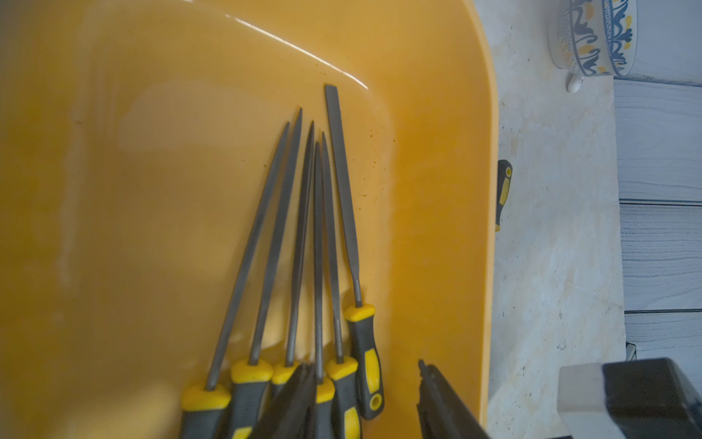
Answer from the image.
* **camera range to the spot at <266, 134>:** 0.114 m
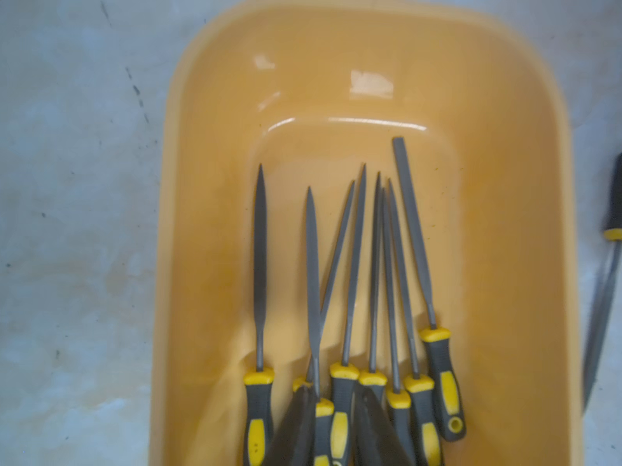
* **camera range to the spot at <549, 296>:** 0.106 m
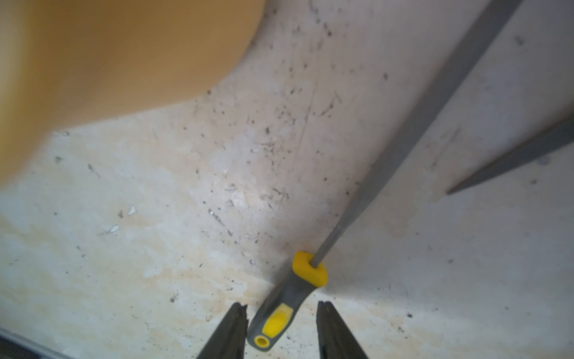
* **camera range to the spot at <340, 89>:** 0.065 m
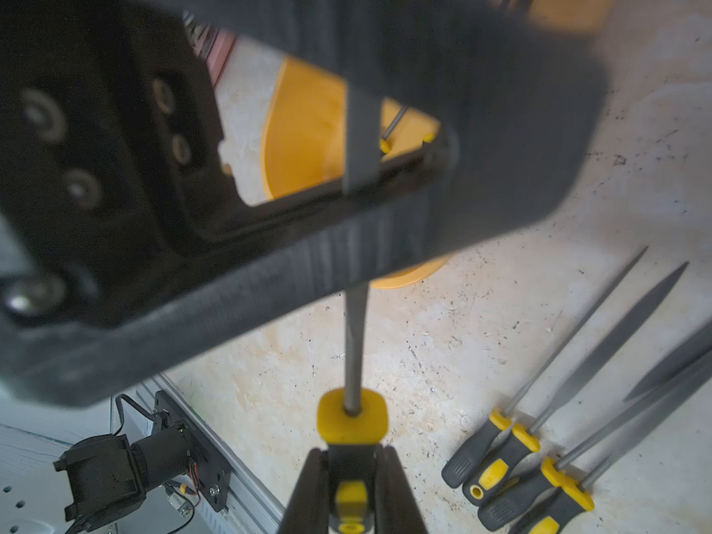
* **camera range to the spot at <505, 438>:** 0.192 m
